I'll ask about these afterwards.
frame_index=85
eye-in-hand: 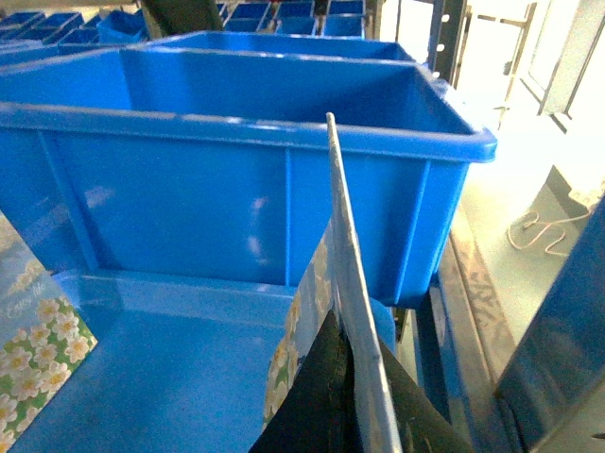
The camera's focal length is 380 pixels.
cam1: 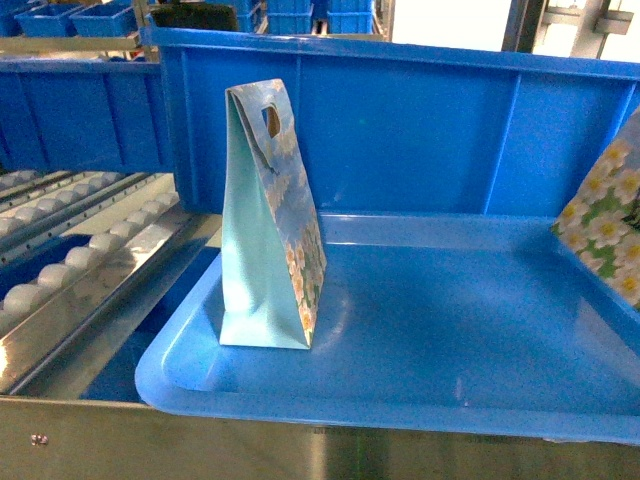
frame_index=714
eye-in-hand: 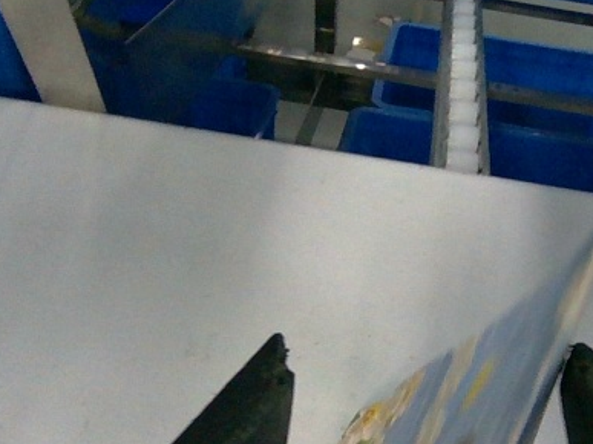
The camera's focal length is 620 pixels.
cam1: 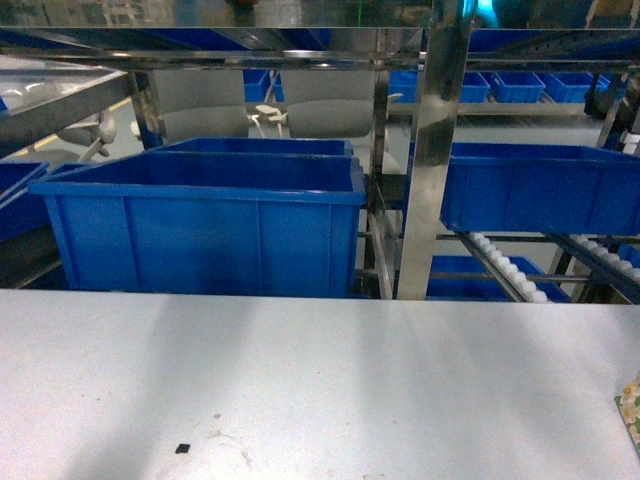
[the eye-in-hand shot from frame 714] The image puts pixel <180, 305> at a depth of 27.9cm.
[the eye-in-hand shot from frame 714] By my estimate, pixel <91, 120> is 34.8cm from the camera.
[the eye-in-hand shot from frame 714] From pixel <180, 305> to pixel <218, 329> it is 2.2cm.
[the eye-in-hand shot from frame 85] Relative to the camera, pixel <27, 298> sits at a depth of 26.0cm.
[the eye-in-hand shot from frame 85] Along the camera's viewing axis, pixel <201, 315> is 34.7cm out.
